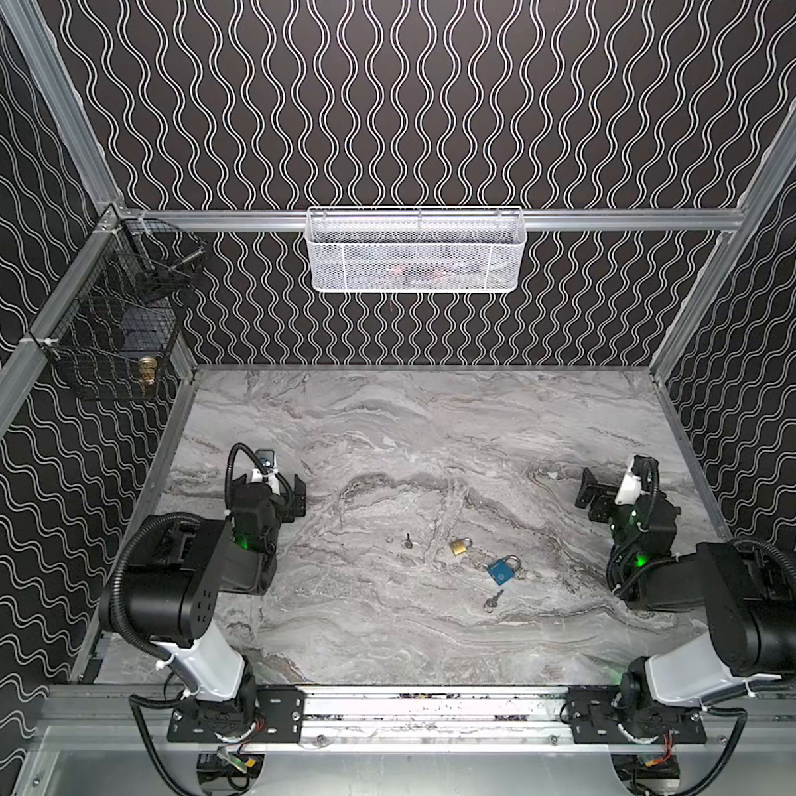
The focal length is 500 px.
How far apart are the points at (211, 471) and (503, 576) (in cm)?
62.5
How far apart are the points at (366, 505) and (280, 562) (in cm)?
19.4
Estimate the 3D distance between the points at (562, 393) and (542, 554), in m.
0.422
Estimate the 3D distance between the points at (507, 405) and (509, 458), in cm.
15.0
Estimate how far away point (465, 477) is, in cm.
103.2
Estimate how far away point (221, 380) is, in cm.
120.5
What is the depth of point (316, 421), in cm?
112.3
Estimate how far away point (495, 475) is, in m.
1.033
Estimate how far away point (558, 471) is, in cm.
104.3
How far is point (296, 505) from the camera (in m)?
0.909
